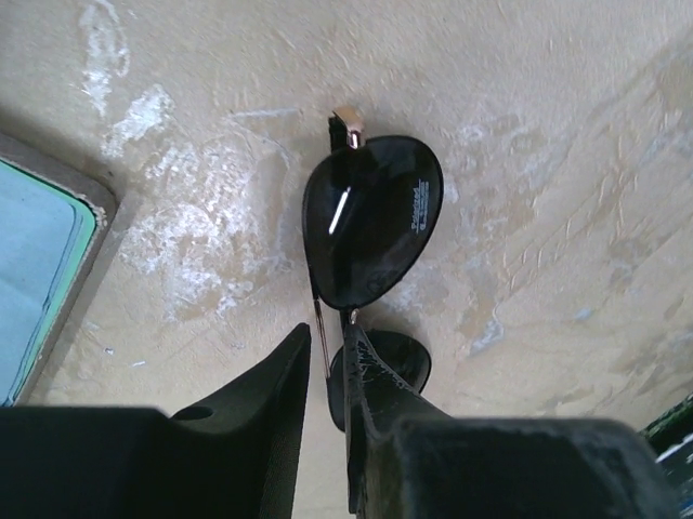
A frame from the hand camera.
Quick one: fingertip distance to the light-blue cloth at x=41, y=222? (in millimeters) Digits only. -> 107
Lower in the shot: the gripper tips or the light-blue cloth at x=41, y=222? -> the gripper tips
